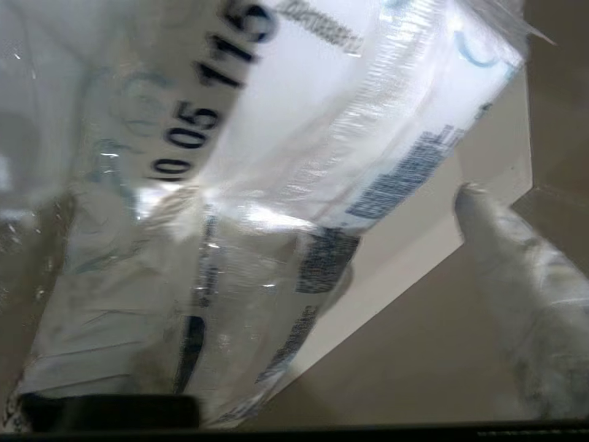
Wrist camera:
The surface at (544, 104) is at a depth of 0.215 m.
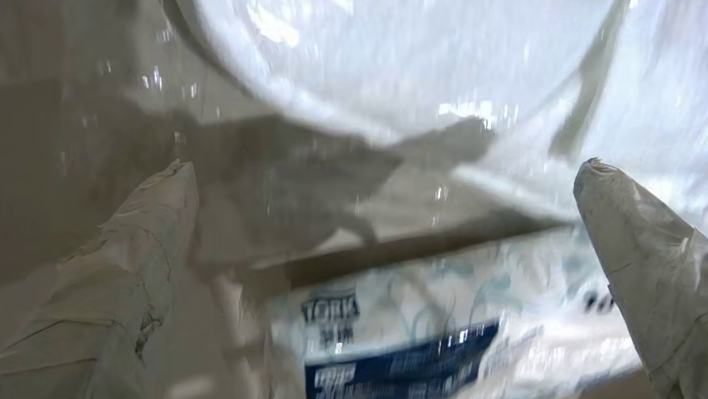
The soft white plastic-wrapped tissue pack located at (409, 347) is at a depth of 0.166 m.
